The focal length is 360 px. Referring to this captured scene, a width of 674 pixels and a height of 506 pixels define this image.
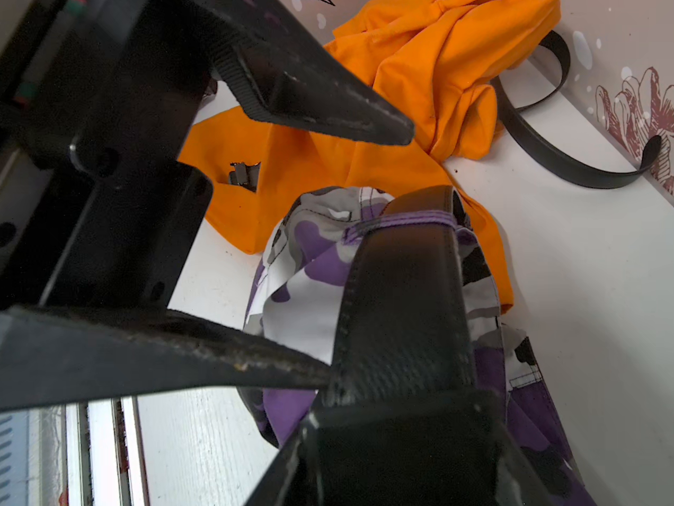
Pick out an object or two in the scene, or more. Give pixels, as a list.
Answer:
- black belt (405,297)

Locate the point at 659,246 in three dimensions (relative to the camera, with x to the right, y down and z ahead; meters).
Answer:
(0.435, -0.007, 0.412)

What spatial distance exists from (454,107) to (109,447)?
0.522 meters

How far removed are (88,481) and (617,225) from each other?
2.145 feet

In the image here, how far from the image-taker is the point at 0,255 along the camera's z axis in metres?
0.105

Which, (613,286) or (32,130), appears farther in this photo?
(613,286)

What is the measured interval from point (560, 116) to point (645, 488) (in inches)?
19.20

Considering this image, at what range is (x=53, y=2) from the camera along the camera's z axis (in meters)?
0.112

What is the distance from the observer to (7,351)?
0.092 meters

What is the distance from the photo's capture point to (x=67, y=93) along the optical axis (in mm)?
103

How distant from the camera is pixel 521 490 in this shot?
6.6 cm

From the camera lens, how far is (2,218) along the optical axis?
0.338 ft

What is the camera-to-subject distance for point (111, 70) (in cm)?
10.4

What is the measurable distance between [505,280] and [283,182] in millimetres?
295

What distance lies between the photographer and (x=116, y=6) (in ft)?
0.349

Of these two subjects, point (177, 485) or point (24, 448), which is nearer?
point (177, 485)

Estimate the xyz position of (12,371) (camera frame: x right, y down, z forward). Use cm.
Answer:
(-6.9, 2.4, 9.2)

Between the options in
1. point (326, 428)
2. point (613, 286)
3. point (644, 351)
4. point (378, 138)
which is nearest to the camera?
point (326, 428)
